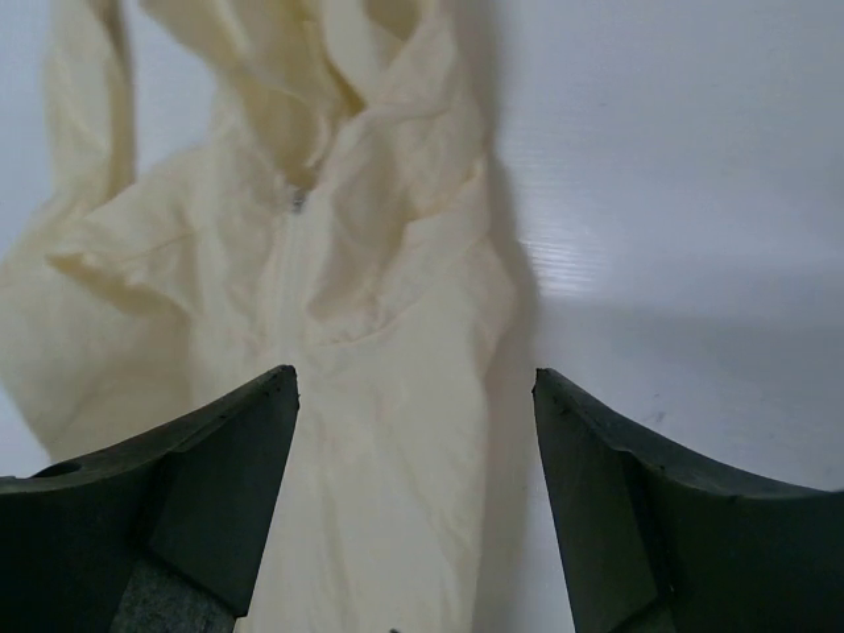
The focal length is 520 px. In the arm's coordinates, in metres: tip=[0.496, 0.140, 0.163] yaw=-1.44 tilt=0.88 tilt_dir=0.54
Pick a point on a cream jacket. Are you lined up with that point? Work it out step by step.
Cream jacket: at (314, 240)
Where the gripper would land, going straight down: (538, 328)
Offset right in the image ≈ -0.108 m
Offset up in the image ≈ 0.046 m
Image right, in the arm's axes = (cos(yaw), sin(yaw)) = (cos(-1.44), sin(-1.44)) = (0.130, -0.991)
Image up, in the arm's axes = (-sin(yaw), cos(yaw)) = (0.991, 0.130)
Move = offset right × image right + offset up × image up = -0.108 × (0.130, -0.991) + 0.046 × (0.991, 0.130) = (0.032, 0.113) m
New position = tip + move = (0.496, 0.140) + (0.032, 0.113) = (0.528, 0.253) m
Distance to move = √(0.032² + 0.113²) = 0.117 m
Lined up (within 0.02 m)? 0.117 ≥ 0.02, so no
